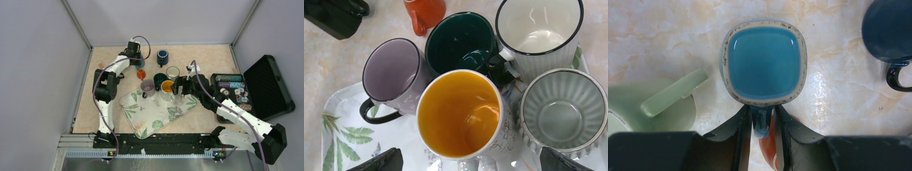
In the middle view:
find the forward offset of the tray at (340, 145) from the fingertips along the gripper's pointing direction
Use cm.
Approx. 15.3 cm.
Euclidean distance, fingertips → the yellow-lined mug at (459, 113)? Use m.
My estimate: 0.151 m.
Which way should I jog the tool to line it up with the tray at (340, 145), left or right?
Left!
